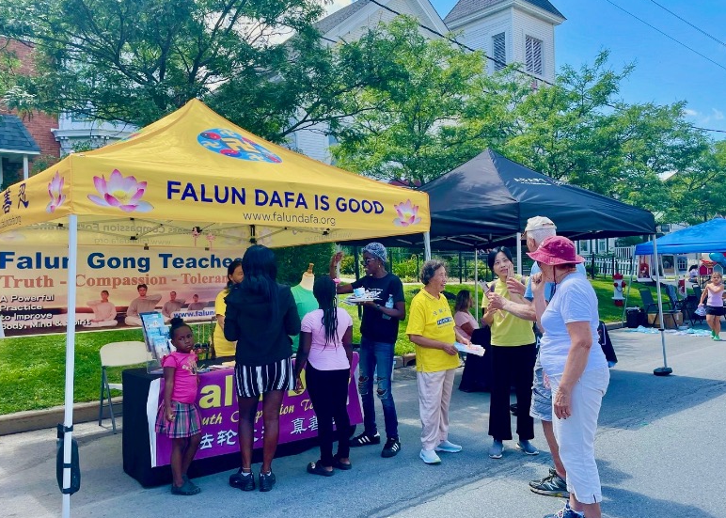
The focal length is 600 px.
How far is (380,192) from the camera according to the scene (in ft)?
19.5

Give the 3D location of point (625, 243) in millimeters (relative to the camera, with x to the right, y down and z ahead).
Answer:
(13276, -807, 30365)

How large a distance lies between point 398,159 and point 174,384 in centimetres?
956

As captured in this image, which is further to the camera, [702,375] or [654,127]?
[654,127]

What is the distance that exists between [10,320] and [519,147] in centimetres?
1216

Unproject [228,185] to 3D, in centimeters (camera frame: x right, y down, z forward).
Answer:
(-109, -59, 488)

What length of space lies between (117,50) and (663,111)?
62.8ft

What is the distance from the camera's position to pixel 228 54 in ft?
30.6

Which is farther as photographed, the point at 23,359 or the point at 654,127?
the point at 654,127

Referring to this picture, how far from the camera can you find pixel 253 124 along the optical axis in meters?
9.46

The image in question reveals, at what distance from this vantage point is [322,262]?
1515 cm

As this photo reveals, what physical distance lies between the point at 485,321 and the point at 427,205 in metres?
1.61

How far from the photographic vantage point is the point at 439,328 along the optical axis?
504cm

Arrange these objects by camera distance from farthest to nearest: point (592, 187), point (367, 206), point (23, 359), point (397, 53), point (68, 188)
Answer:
point (592, 187) > point (397, 53) > point (23, 359) > point (367, 206) > point (68, 188)

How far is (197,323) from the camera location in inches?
318

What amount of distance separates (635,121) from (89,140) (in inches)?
630

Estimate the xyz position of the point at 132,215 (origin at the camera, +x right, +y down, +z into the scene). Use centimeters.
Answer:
(-168, -32, 440)

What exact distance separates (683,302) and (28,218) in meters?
16.0

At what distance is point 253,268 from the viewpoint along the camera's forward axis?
14.5ft

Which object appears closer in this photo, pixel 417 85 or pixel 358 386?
pixel 358 386

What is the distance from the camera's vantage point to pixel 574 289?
3.39 m

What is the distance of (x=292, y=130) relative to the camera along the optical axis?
10166 mm

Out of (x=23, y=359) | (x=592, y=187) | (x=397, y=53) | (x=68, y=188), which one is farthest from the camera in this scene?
(x=592, y=187)
